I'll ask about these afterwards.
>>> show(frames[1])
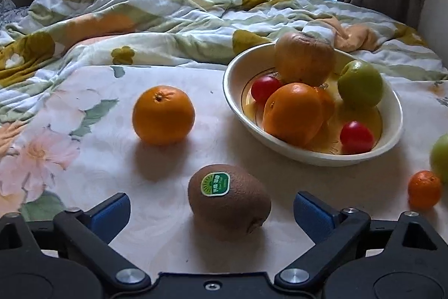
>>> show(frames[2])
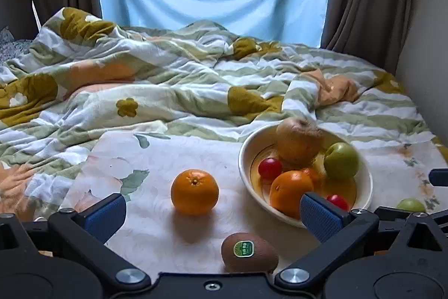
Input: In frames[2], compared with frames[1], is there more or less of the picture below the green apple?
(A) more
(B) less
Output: B
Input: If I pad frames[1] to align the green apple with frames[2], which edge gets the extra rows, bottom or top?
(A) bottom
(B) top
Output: B
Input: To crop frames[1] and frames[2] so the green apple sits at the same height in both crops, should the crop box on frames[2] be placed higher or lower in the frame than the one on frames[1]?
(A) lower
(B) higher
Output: A
